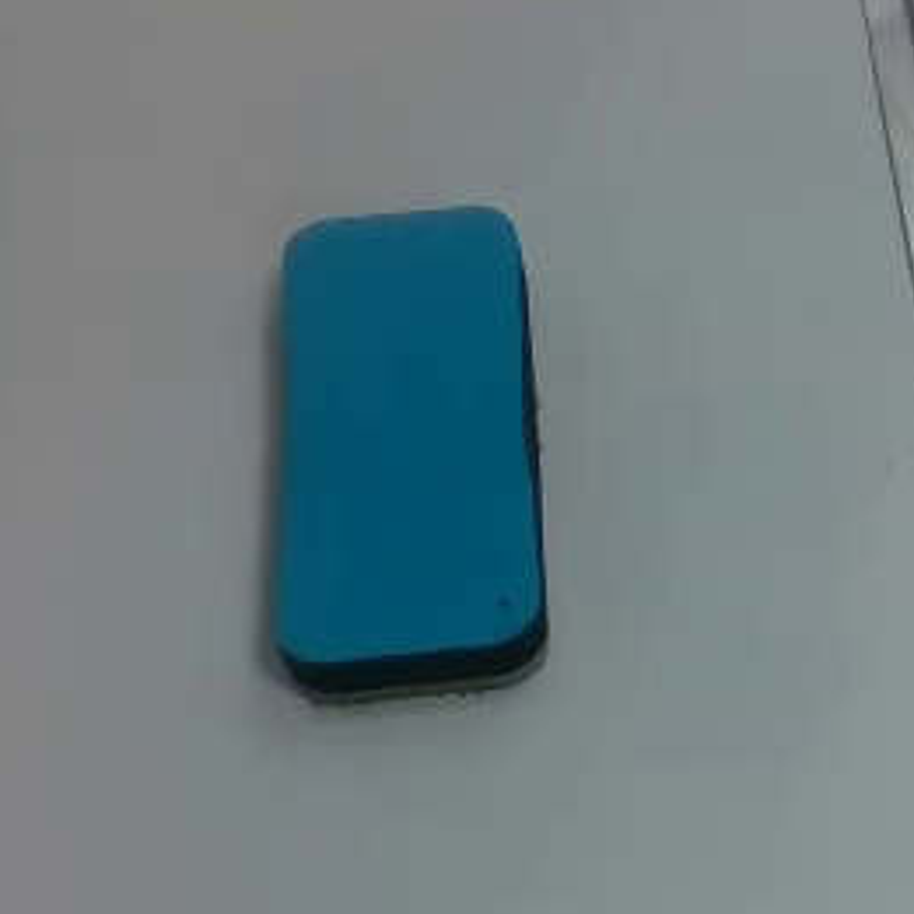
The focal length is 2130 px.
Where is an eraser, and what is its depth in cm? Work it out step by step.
Position in the image: (404, 446)
Endpoints: (274, 460), (537, 447)
Size in pixels = √((537 - 274)² + (460 - 447)²) = 263 px
Physical size ≈ 5.2 cm
Depth = focal length × physical size / size in pixels = 2130 × 5.2 / 263 = 42.1 cm
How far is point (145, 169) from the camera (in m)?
0.503
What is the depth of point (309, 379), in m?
0.438
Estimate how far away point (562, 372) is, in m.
0.463
